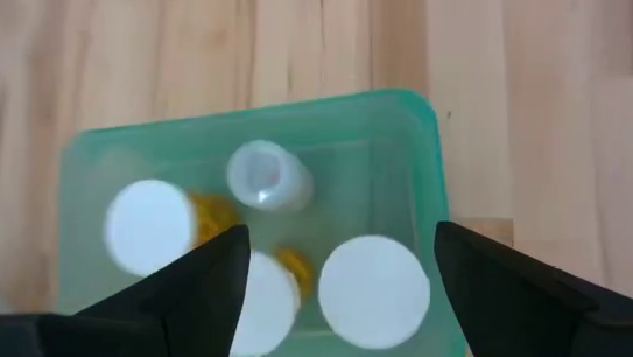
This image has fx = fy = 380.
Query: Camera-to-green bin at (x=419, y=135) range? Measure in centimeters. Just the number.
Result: 22.5
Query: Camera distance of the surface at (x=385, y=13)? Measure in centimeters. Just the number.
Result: 23.7
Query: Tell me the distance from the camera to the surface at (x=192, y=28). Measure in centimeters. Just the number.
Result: 25.9
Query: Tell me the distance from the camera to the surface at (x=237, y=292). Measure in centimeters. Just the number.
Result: 9.3
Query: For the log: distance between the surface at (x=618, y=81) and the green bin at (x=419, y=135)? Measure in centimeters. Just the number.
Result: 11.1
